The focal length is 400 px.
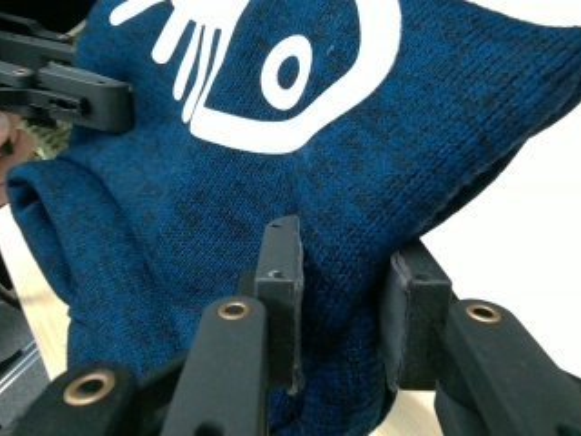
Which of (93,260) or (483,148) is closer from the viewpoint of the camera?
(483,148)

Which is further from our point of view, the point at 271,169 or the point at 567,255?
the point at 567,255

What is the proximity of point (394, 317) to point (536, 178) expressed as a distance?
25.7 cm

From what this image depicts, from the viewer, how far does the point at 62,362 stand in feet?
1.136

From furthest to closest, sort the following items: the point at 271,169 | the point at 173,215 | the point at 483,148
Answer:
the point at 173,215
the point at 271,169
the point at 483,148

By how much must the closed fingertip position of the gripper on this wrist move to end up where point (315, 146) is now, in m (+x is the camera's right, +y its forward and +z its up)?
(-0.005, -0.023, 0.023)

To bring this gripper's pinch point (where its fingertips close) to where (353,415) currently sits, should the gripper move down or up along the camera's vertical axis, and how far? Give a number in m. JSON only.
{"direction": "down", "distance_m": 0.035}

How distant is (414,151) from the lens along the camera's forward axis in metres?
0.071

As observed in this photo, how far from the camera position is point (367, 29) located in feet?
0.273

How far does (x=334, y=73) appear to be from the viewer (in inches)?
3.48

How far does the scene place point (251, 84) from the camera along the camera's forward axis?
134mm

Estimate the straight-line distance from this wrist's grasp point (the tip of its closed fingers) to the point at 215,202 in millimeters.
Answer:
34

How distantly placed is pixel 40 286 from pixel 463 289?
0.420m

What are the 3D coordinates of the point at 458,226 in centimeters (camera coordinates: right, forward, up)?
(11.9, 27.8, -0.6)

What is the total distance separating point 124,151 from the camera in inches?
7.33

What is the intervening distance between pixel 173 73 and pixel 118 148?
0.156 ft

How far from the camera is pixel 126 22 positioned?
18.2 cm

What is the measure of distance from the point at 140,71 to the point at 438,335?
172 millimetres

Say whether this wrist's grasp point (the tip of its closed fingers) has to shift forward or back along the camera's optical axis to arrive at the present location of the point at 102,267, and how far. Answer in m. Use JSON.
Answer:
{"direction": "forward", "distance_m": 0.047}

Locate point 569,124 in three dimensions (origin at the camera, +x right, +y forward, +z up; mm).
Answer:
(209, 291, 70)

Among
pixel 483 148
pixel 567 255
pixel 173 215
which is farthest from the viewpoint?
pixel 567 255

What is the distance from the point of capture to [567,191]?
0.262 metres

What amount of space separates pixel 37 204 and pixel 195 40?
107mm

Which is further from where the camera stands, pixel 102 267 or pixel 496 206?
pixel 496 206

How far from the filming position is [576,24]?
34.5 centimetres

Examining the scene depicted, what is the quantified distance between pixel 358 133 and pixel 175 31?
124mm

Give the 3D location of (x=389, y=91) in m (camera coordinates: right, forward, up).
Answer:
(0.020, 0.078, 0.025)
